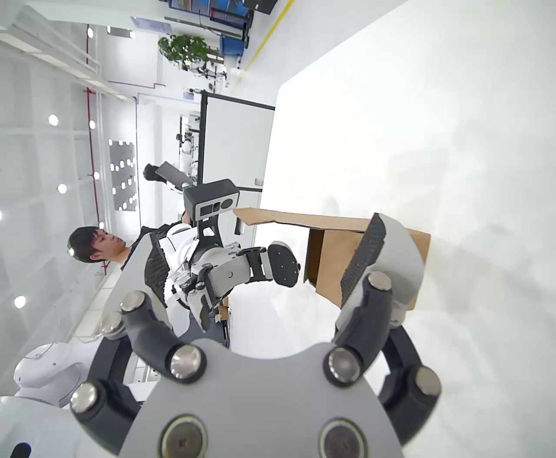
**Could you estimate how far the spot at pixel (359, 100) is from the camera?**
In camera coordinates, the spot at pixel (359, 100) has a depth of 0.292 meters.

**Could you estimate how far the spot at pixel (479, 275) is from the camera?**
In camera coordinates, the spot at pixel (479, 275) has a depth of 0.151 meters.

**Could you estimate how far the spot at pixel (386, 245) is from the camera?**
In camera coordinates, the spot at pixel (386, 245) has a depth of 0.082 meters.

**Could you estimate how far the spot at pixel (148, 103) is from the camera?**
In camera coordinates, the spot at pixel (148, 103) has a depth of 5.476 meters.

**Could you estimate how far the spot at pixel (354, 308) is from the camera?**
In camera coordinates, the spot at pixel (354, 308) has a depth of 0.070 meters.

**Could you estimate how far the spot at pixel (425, 246) is from the camera?**
In camera coordinates, the spot at pixel (425, 246) has a depth of 0.190 meters.

**What's the range from the camera to the spot at pixel (204, 444)?**
The spot at pixel (204, 444) sits 0.042 meters from the camera.

**Based on this photo, what's the distance between the spot at pixel (479, 275) and the spot at pixel (204, 444)?**
In the real scene, the spot at pixel (479, 275) and the spot at pixel (204, 444) are separated by 0.214 meters, point to point.

